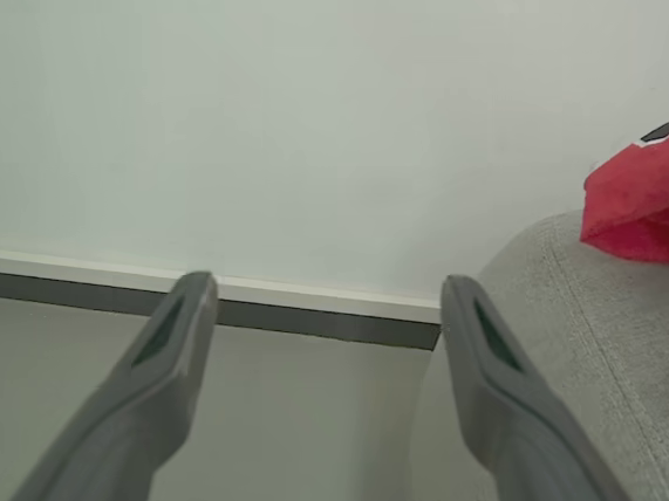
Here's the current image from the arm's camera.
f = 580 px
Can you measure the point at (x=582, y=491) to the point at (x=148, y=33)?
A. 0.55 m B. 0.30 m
A

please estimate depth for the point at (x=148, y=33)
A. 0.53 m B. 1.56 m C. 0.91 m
A

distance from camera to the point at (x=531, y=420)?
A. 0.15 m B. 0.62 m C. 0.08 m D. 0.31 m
C

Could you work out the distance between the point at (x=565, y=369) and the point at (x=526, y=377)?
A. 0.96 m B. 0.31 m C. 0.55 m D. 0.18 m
D

